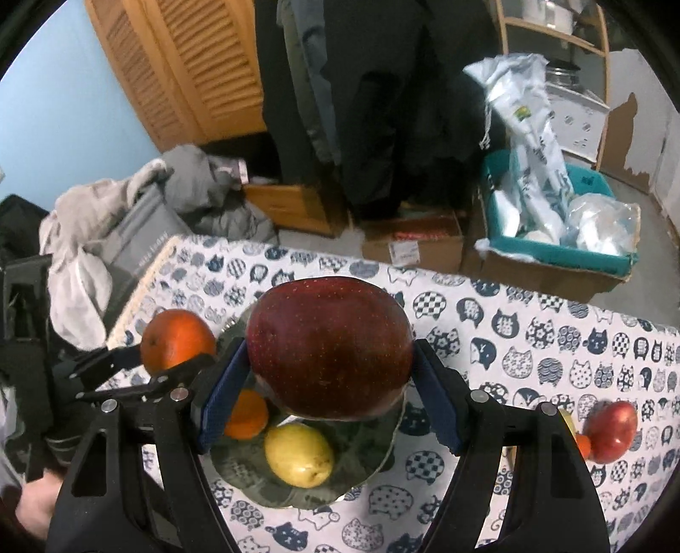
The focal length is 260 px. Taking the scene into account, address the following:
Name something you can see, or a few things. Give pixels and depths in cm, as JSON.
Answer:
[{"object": "plate", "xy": [365, 464], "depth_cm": 21.1}, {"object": "dark red apple", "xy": [329, 347], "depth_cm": 8.2}, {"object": "lemon", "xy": [298, 456], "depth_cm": 18.9}]

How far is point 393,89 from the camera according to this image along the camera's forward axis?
1.139ft

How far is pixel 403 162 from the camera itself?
0.53 m

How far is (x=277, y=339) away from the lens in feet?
0.28

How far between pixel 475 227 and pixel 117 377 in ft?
2.60

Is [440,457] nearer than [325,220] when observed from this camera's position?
Yes

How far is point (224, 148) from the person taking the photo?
83.9cm

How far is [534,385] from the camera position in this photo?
0.715 feet

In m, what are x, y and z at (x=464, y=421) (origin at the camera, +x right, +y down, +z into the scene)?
(0.038, 0.043, 0.063)

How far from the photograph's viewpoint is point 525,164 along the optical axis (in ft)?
1.12

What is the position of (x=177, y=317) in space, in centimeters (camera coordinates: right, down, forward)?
(-12.0, 3.0, 16.7)

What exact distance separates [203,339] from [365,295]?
0.14 meters

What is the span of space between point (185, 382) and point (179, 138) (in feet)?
3.26

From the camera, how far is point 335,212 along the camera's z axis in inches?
33.70

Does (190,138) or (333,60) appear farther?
(190,138)

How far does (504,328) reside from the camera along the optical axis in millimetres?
260

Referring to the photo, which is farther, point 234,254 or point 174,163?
point 174,163

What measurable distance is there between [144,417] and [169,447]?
0.02 m
